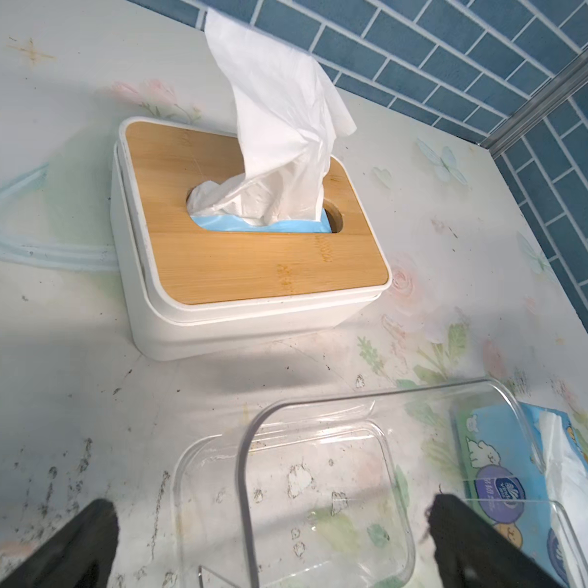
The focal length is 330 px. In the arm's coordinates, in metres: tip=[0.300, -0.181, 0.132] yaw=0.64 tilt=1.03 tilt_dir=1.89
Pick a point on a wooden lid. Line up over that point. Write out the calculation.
Wooden lid: at (213, 266)
Spot straight below the gripper: (176, 502)
Offset right in the image ≈ -0.010 m (measured parallel to the ground, though from here the point appears right of the landing spot)
Offset up in the image ≈ 0.105 m
Image right, in the arm's axes = (cos(yaw), sin(yaw)) = (cos(0.64), sin(0.64)) = (0.802, 0.597)
Image up, in the arm's axes = (-sin(yaw), cos(yaw)) = (-0.597, 0.802)
Move = offset right × image right + offset up × image up = -0.010 × (0.802, 0.597) + 0.105 × (-0.597, 0.802) = (-0.071, 0.078) m
Goal = tip + move = (0.300, -0.181) + (-0.071, 0.078) = (0.229, -0.103) m
Distance to move = √((-0.071)² + 0.078²) = 0.105 m
Lined up before moving (within 0.02 m)? 0.105 ≥ 0.02, so no
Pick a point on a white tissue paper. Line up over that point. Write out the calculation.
White tissue paper: at (292, 111)
Spot straight below the gripper: (176, 502)
Offset right in the image ≈ 0.001 m
Offset up in the image ≈ 0.151 m
Image right, in the arm's axes = (cos(yaw), sin(yaw)) = (cos(0.64), sin(0.64)) = (0.802, 0.597)
Image up, in the arm's axes = (-sin(yaw), cos(yaw)) = (-0.597, 0.802)
Move = offset right × image right + offset up × image up = 0.001 × (0.802, 0.597) + 0.151 × (-0.597, 0.802) = (-0.089, 0.122) m
Goal = tip + move = (0.300, -0.181) + (-0.089, 0.122) = (0.211, -0.059) m
Distance to move = √((-0.089)² + 0.122²) = 0.151 m
Lined up before moving (within 0.02 m)? 0.151 ≥ 0.02, so no
